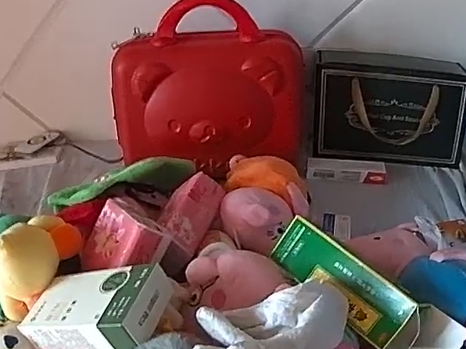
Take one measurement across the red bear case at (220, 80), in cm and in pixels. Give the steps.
Real size ≈ 28.6 cm
Edges: (111, 82), (305, 79)
Size in the image = √((305 - 111)² + (82 - 79)²) = 194 px
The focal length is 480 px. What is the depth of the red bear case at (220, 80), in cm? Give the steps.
Distance from the camera = focal length · real size / size in the image = 480 · 28.6 / 194 = 70.8 cm
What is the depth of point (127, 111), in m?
0.683
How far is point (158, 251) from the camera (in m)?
0.484
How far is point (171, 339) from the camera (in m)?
0.361
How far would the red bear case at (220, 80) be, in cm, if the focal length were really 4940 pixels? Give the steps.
Distance from the camera = focal length · real size / size in the image = 4940 · 28.6 / 194 = 728.3 cm
